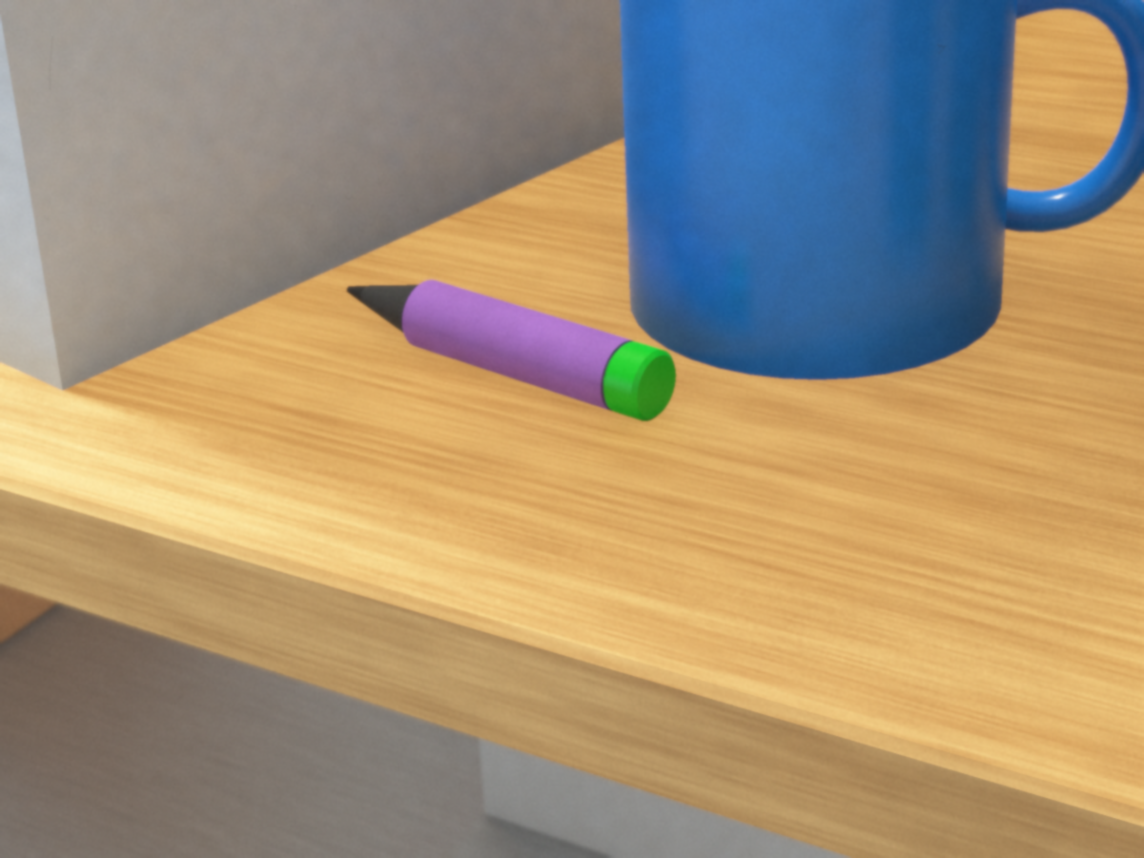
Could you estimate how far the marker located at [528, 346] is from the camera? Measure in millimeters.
520

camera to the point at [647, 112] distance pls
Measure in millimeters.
523

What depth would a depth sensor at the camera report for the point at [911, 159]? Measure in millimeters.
506

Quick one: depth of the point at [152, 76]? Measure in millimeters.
532

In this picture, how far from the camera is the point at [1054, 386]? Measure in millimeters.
520

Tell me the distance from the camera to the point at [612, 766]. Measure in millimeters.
441

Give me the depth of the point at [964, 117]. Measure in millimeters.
509

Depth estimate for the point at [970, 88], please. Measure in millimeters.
507

